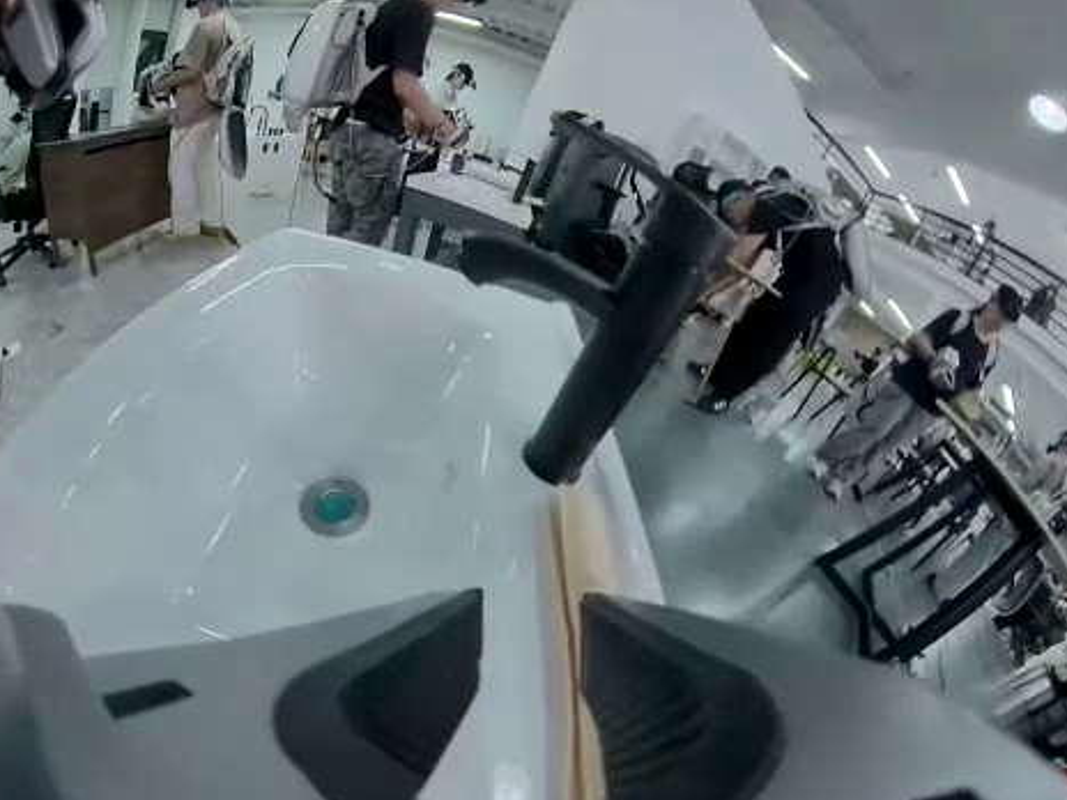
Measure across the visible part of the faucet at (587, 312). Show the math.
True size ~ 11.0 cm
Edge pixels: (475, 235), (655, 359)
Size in the image = sqrt((655 - 475)**2 + (359 - 235)**2) = 219 px
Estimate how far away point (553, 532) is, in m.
0.201
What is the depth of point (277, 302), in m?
0.270
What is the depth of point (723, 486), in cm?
125.2
